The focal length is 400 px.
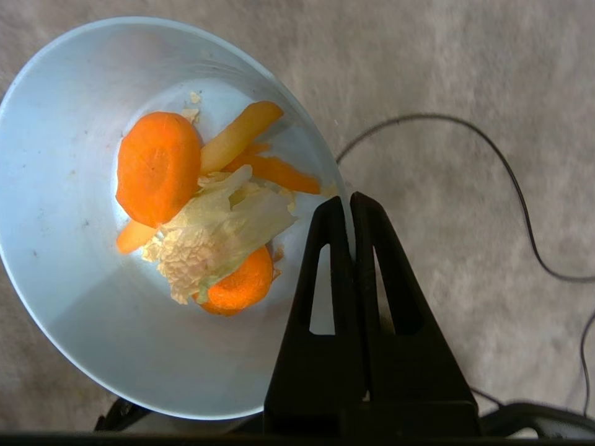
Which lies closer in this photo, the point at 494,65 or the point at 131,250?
the point at 131,250

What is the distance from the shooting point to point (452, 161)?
66.6 cm

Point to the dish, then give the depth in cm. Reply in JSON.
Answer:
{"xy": [60, 205], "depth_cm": 14.6}

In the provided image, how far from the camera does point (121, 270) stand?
162 mm

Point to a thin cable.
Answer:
(517, 188)

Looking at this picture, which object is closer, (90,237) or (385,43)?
(90,237)

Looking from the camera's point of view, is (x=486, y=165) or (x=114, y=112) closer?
(x=114, y=112)

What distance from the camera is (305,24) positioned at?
0.565 meters

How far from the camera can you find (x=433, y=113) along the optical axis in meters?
0.629

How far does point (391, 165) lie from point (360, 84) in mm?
142

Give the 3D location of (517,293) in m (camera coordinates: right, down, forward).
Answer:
(0.456, 0.145, 0.796)

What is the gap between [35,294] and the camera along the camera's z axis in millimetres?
137

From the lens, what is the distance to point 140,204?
0.481 ft

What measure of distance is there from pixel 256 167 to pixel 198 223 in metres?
0.028

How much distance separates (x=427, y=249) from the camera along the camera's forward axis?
73.6 cm

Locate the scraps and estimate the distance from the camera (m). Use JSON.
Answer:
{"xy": [197, 205], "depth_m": 0.140}

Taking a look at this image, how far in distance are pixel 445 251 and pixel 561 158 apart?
0.259m

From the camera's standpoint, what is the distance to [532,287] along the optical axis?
79.3 cm

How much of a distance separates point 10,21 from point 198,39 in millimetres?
600

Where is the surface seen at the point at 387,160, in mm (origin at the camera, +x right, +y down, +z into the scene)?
(150, -104, 657)
